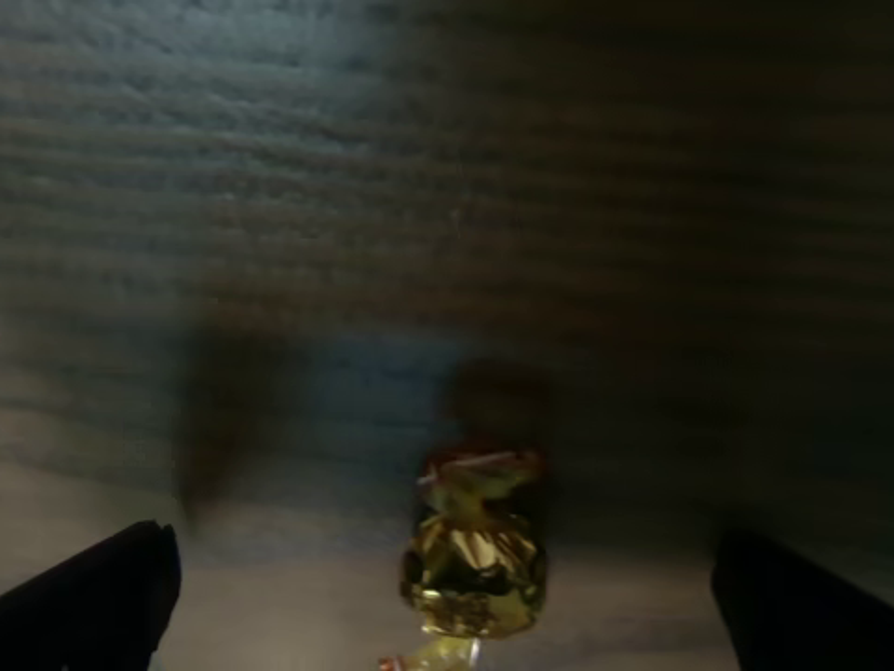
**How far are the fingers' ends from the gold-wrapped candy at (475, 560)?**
0.013 meters

